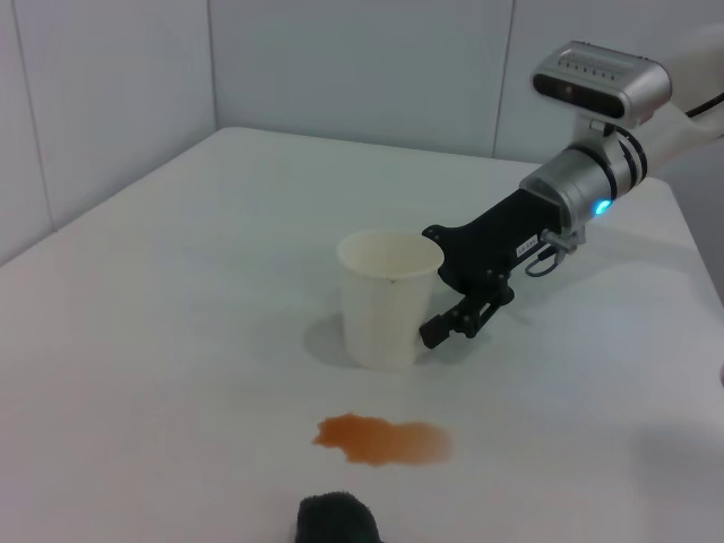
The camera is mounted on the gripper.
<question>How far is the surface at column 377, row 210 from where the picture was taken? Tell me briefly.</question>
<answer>Maybe 733 mm.</answer>
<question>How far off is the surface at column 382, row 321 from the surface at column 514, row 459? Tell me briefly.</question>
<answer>About 117 mm.</answer>
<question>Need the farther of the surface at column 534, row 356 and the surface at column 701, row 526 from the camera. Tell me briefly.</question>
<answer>The surface at column 534, row 356 is the farther one.</answer>
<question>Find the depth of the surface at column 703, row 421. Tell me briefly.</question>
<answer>It's 455 mm away.</answer>
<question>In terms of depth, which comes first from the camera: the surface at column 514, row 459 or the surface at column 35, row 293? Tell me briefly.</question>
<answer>That would be the surface at column 514, row 459.</answer>
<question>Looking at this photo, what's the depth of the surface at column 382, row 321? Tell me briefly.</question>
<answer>Roughly 452 mm from the viewpoint.</answer>
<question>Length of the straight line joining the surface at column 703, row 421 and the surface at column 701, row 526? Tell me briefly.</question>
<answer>Approximately 100 mm.</answer>
